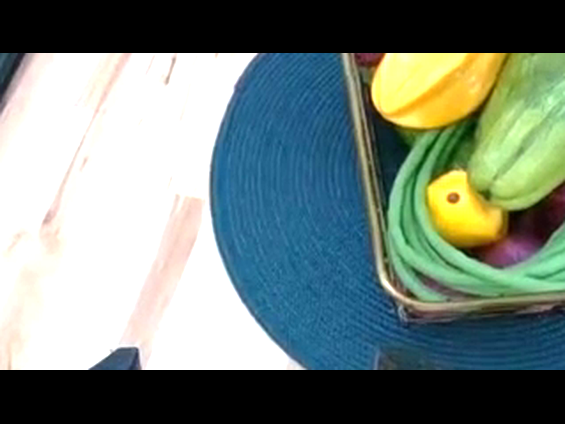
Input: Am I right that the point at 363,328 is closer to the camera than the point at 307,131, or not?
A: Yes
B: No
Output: A
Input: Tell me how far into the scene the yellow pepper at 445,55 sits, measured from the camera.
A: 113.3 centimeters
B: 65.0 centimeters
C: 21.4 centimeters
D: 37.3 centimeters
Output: D
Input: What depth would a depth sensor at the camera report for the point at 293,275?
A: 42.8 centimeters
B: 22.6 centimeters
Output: A
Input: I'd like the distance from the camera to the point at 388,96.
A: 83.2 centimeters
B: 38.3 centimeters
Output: B
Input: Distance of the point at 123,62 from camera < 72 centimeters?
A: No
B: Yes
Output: B
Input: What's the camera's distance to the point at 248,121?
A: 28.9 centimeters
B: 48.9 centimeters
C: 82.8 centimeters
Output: B
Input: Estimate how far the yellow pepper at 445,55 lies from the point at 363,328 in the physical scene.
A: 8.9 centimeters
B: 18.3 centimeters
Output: B
